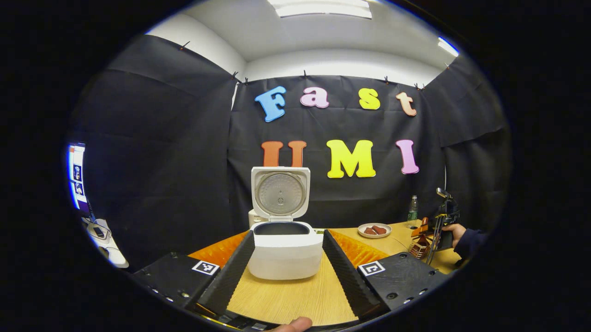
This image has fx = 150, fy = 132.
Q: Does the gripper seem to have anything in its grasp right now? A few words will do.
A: Nothing clearly gripped; jaws look open
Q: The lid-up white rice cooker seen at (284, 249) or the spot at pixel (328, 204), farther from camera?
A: the spot at pixel (328, 204)
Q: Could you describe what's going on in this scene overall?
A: A fisheye view shows a white rice cooker with its lid up on a wooden table, between the dark jaws of a gripper. Behind it, colorful letters spelling "Fast UMI" hang on black curtains. To the right are a plate with brown pieces on it, a green bottle and a hand holding some equipment.
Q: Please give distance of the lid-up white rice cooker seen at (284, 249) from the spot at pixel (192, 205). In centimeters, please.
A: 71.3 cm
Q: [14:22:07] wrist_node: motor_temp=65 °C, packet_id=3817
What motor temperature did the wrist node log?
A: 65 °C
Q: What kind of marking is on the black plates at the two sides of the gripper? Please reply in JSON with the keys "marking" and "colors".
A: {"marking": "square fiducial-style tag", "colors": ["black", "white"]}
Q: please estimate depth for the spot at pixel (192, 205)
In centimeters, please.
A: 69.9 cm
